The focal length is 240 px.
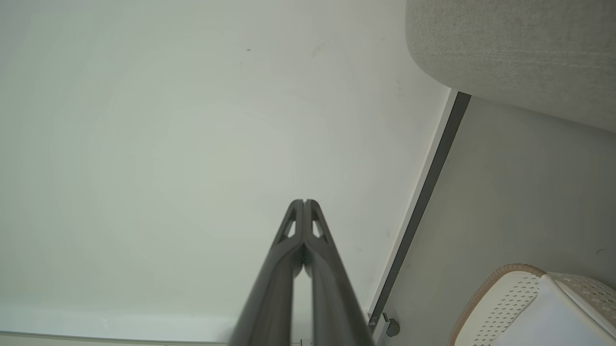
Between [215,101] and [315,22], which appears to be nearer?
[315,22]

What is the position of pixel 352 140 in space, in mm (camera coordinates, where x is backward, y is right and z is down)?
(-669, 129, -143)

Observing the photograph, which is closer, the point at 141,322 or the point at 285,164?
the point at 285,164

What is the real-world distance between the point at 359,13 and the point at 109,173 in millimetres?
788

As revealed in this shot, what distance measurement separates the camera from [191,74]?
55.7cm

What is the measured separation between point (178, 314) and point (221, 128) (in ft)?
2.86

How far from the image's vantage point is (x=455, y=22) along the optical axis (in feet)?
0.75

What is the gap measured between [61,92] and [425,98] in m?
0.93

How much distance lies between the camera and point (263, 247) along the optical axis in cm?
84.6

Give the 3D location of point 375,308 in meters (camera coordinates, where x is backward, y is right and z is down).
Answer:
(-1.041, 0.304, 0.526)

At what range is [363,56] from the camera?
0.56m

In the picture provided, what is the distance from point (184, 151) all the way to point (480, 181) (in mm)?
790

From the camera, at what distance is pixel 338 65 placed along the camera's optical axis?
57.0 cm

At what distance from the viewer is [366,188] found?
752mm

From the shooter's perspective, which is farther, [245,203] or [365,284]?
[365,284]

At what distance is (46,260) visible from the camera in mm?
809

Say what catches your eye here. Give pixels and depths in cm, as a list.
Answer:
- seat [510,43]: 17.9 cm
- basket [501,281]: 37.6 cm

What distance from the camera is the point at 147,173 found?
675 millimetres
